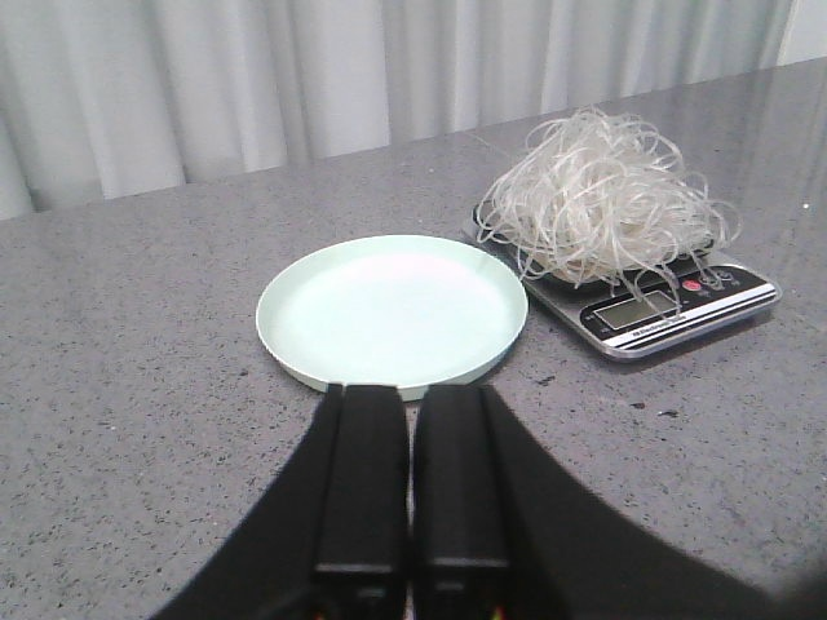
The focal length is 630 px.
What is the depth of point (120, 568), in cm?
29.4
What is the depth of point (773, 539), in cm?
29.1
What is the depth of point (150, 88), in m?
0.638
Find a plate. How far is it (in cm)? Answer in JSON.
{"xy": [408, 313], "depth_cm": 45.3}
